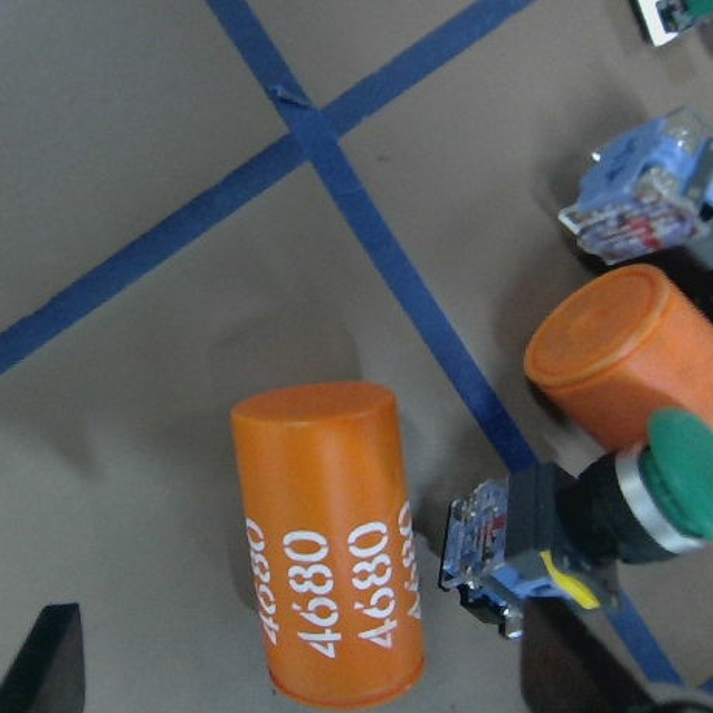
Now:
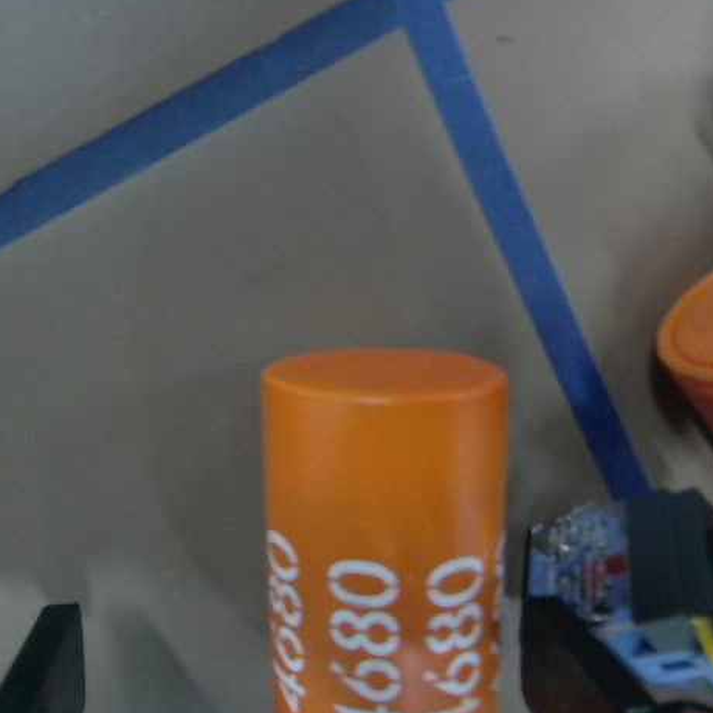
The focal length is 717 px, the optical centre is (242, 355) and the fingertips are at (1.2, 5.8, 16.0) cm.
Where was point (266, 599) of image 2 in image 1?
[250, 567]
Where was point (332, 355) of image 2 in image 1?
[285, 393]
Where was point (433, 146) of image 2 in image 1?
[341, 238]
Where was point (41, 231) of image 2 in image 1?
[73, 327]
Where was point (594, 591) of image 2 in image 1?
[485, 542]
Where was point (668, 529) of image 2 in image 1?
[532, 491]
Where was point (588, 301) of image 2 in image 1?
[474, 334]
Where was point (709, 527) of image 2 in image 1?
[559, 487]
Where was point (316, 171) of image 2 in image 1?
[259, 265]
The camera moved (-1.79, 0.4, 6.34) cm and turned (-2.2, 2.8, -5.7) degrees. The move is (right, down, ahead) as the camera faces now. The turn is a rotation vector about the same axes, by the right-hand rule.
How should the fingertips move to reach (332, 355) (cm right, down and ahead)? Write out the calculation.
In image 1: (285, 393)
Lens distortion: small
Corrected for the turn = (285, 393) rotated by (2.2, -2.8, 5.7) degrees = (247, 368)
Parallax in x = 247 - 332 = -85 px
Pixels from centre = 247 - 242 = 5 px
Depth = (focal length × move right - pixels from centre × move ahead) / parallax = (717 × (-1.79) - 5 × 6.34) / (-85) = (-1283.43 - 31.7) / (-85) = -1315.13 / (-85) = 15.5 cm
Right of the camera = (x - centre x) × depth / focal length = (332 - 242) × 15.5 / 717 = 1.9 cm
Down from the camera = (y - centre y) × depth / focal length = (355 - 355) × 15.5 / 717 = 0.0 cm
Offset = (right, down, depth) - fingertips = (1.9, 0.0, 15.5) - (1.2, 5.8, 16.0) = (0.7, -5.8, -0.5) cm
Would the fingertips close on that exact spot? no
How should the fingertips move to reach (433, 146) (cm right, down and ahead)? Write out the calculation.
In image 1: (341, 238)
Lens distortion: small
Corrected for the turn = (341, 238) rotated by (2.2, -2.8, 5.7) degrees = (319, 219)
Parallax in x = 319 - 433 = -114 px
Pixels from centre = 319 - 242 = 77 px
Depth = (focal length × move right - pixels from centre × move ahead) / parallax = (717 × (-1.79) - 77 × 6.34) / (-114) = (-1283.43 - 488.18) / (-114) = -1771.61 / (-114) = 15.5 cm
Right of the camera = (x - centre x) × depth / focal length = (433 - 242) × 15.5 / 717 = 4.1 cm
Down from the camera = (y - centre y) × depth / focal length = (146 - 355) × 15.5 / 717 = -4.5 cm
Offset = (right, down, depth) - fingertips = (4.1, -4.5, 15.5) - (1.2, 5.8, 16.0) = (2.9, -10.3, -0.5) cm
Would the fingertips close on that exact spot? no
